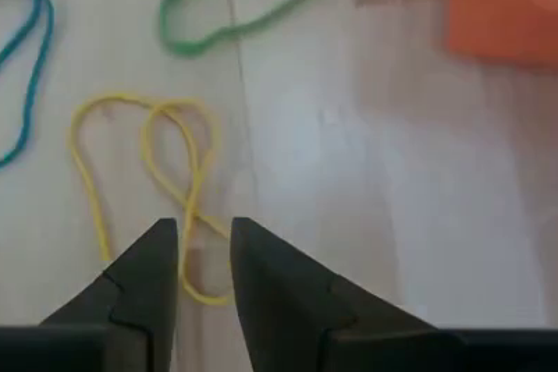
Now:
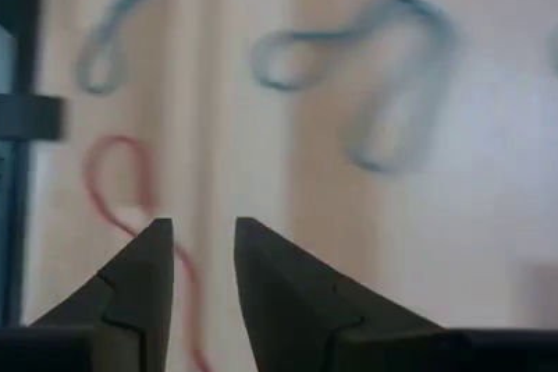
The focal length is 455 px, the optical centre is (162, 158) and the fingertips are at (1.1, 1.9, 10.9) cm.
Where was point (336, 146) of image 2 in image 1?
out of view
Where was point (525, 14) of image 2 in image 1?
out of view
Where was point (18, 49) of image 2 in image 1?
out of view
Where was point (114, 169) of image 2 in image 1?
out of view
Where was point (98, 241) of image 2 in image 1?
out of view
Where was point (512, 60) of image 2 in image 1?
[114, 33]
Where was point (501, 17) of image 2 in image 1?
out of view
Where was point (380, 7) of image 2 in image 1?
out of view
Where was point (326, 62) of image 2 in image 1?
out of view
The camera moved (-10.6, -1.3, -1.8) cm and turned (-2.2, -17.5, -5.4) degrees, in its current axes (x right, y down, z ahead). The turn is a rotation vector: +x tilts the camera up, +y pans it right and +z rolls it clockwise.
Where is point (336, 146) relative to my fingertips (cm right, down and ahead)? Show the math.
Same point in image 1: out of view, so can't triangulate
Estimated depth ≈ 20.3 cm
Right of the camera = (x - centre x) * depth / focal length = (336 - 162) * 20.3 / 455 = 7.8 cm
Down from the camera = (y - centre y) * depth / focal length = (146 - 158) * 20.3 / 455 = -0.5 cm
Offset = (right, down, depth) - fingertips = (7.8, -0.5, 20.3) - (1.1, 1.9, 10.9) = (6.7, -2.4, 9.4) cm
Between the fingers? no
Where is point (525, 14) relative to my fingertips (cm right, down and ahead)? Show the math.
Same point in image 1: out of view, so can't triangulate
Estimated depth ≈ 18.3 cm
Right of the camera ≈ 14.8 cm
Down from the camera ≈ -5.9 cm
Offset = (right, down, depth) - fingertips = (14.8, -5.9, 18.3) - (1.1, 1.9, 10.9) = (13.7, -7.8, 7.4) cm
Between the fingers? no
